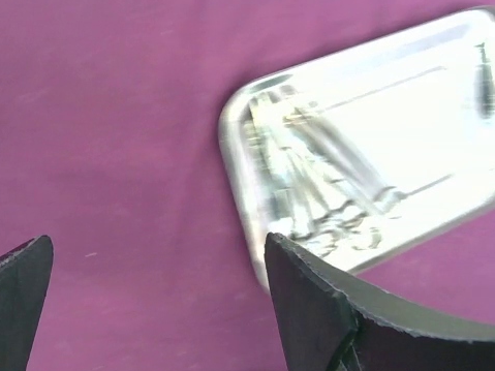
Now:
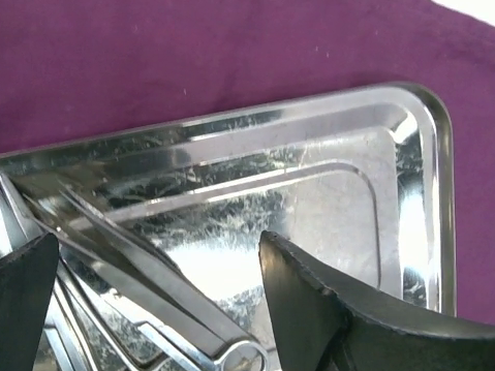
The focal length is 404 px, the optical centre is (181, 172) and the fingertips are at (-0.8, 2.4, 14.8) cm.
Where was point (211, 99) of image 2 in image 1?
[368, 29]
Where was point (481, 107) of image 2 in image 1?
out of view
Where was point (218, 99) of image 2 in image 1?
[372, 29]
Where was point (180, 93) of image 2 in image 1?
[351, 27]
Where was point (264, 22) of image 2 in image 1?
out of view
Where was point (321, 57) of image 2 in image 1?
out of view
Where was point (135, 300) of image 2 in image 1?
[331, 166]
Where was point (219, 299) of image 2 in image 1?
[376, 162]
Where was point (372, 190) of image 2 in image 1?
[460, 81]
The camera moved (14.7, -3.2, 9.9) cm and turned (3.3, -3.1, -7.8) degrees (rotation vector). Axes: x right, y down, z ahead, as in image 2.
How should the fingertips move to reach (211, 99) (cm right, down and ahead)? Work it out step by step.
In image 1: (368, 29)
Lens distortion: small
With the camera's turn undone = (368, 29) rotated by (-3.3, 3.1, 7.8) degrees = (408, 79)
Disparity in x = 408 - 211 = 197 px
Pixels from centre = 408 - 181 = 227 px
Depth = (focal length * move right - pixels from centre * move ahead) / disparity = (404 * 14.7 - 227 * 9.9) / 197 = (5938.8 - 2247.3) / 197 = 3691.5 / 197 = 18.7 cm
Right of the camera = (x - centre x) * depth / focal length = (211 - 181) * 18.7 / 404 = 1.4 cm
Down from the camera = (y - centre y) * depth / focal length = (99 - 172) * 18.7 / 404 = -3.4 cm
From the fingertips = (right, down, depth) - fingertips = (1.4, -3.4, 18.7) - (-0.8, 2.4, 14.8) = (2.2, -5.8, 3.9) cm
Between the fingers? no
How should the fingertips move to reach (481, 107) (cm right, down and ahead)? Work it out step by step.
In image 1: out of view, so can't triangulate
Depth by eye: about 21.5 cm
Right of the camera: about 16.2 cm
Down from the camera: about -3.5 cm
From the fingertips = (right, down, depth) - fingertips = (16.2, -3.5, 21.5) - (-0.8, 2.4, 14.8) = (17.0, -5.9, 6.7) cm
Between the fingers? no
